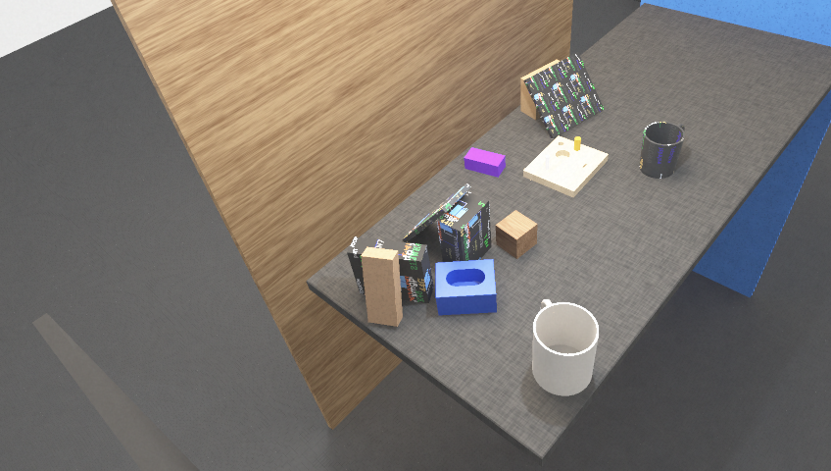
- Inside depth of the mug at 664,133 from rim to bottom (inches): 3
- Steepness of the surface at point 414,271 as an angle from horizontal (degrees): 90
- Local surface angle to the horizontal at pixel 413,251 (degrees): 0
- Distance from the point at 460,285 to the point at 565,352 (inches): 9
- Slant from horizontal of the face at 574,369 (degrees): 90
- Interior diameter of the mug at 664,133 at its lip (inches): 3
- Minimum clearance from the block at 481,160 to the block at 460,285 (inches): 11
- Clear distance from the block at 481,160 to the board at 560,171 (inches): 2
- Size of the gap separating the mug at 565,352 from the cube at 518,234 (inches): 6
